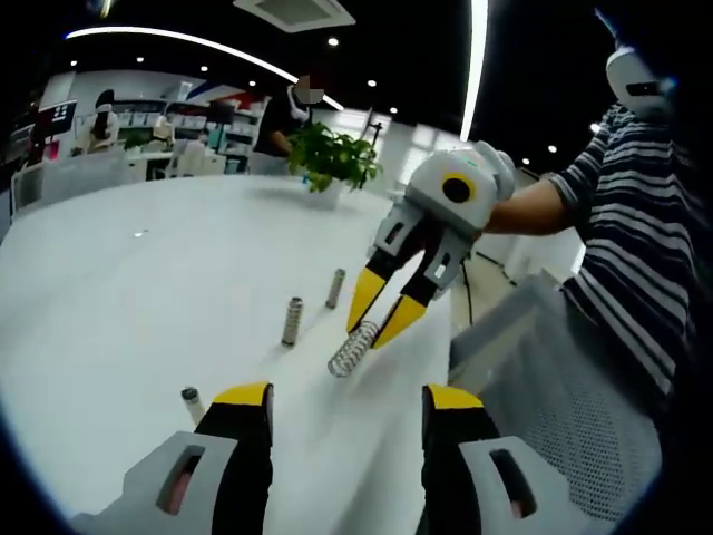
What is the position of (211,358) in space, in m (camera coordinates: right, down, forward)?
(-0.137, 0.079, 0.188)

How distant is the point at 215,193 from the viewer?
2.301 feet

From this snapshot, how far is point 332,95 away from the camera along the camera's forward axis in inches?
165.08

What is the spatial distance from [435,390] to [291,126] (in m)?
1.527

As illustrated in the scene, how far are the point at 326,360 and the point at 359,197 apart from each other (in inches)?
51.81

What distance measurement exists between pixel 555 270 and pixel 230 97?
6814 millimetres

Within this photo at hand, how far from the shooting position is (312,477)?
124mm

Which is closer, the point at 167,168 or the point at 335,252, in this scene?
the point at 335,252

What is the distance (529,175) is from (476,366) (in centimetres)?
559.8

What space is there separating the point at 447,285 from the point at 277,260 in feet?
1.003

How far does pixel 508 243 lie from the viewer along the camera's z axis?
4.106 metres

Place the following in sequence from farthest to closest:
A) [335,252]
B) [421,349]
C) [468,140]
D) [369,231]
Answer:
[468,140], [369,231], [335,252], [421,349]

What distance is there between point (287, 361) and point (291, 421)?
6.8 cm

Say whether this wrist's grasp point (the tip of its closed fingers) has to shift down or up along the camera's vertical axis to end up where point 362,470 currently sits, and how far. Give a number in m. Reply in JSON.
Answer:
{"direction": "down", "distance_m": 0.093}

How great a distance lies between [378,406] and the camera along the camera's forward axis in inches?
7.98

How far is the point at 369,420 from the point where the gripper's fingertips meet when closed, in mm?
100

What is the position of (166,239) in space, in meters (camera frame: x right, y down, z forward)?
(-0.357, -0.071, 0.344)

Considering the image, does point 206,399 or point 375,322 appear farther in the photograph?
point 375,322

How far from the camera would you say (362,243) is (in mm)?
617

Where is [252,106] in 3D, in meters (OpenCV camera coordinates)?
(-2.257, -3.784, 3.917)

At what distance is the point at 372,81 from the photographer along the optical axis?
3460 millimetres

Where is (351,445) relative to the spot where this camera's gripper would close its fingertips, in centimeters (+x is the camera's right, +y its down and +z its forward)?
(-0.5, 8.0, 4.3)

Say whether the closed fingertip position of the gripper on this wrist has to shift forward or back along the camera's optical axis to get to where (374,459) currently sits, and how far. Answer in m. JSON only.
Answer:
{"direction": "forward", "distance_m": 0.034}

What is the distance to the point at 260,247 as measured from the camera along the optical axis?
42.4 cm

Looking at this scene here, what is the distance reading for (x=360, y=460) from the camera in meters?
0.147

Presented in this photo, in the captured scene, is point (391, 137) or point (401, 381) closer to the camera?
point (401, 381)

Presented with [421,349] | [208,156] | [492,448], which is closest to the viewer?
[492,448]
